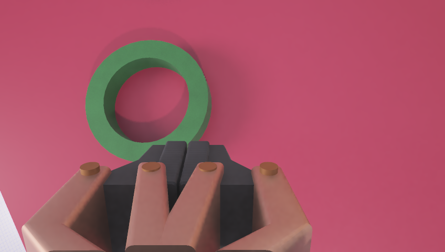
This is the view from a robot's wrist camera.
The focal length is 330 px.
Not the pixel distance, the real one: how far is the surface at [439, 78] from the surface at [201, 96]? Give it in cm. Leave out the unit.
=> 20.9
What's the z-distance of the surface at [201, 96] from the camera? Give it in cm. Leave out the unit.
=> 27.9
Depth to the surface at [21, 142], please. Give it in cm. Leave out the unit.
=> 31.3
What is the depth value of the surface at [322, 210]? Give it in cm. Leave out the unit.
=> 27.7
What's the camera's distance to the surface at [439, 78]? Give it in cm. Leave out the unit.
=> 28.7
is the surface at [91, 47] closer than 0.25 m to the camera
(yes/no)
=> no
